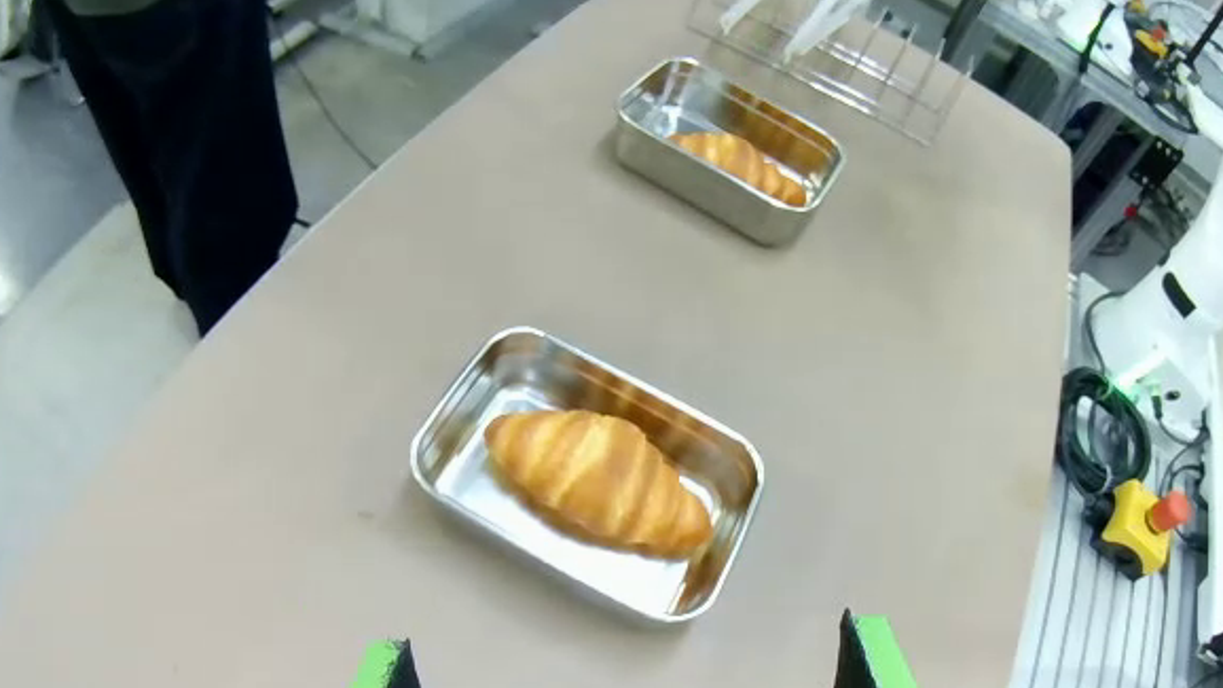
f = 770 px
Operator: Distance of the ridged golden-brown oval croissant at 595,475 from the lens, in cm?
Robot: 43.5 centimeters
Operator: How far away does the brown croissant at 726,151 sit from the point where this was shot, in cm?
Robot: 61.4 centimeters
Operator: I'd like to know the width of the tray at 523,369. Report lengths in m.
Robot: 0.121 meters
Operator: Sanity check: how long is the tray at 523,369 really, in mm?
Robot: 193 millimeters
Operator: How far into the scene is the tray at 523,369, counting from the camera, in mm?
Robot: 484 millimeters
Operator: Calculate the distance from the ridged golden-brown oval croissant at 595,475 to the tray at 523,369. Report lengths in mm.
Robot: 92 millimeters
